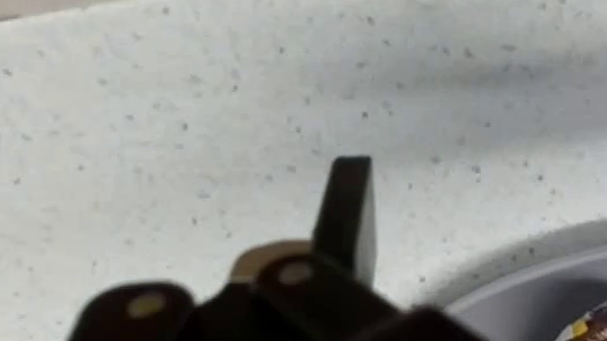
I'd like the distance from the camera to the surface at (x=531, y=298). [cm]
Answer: 27.0cm
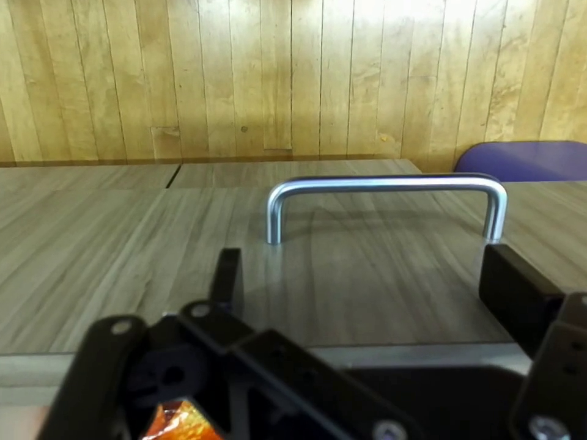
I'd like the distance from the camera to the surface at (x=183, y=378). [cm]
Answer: 11.6cm
